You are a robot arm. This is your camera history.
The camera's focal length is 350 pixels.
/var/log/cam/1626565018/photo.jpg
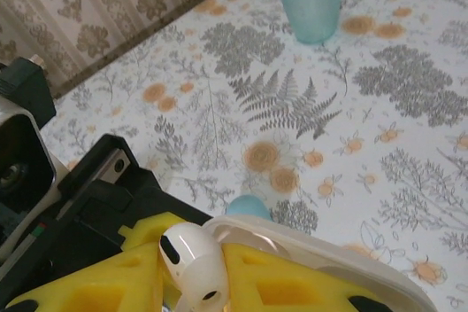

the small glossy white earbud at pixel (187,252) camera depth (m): 0.079
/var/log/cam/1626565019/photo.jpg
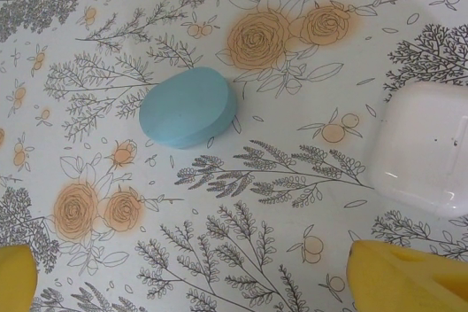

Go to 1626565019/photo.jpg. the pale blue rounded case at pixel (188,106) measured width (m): 0.059
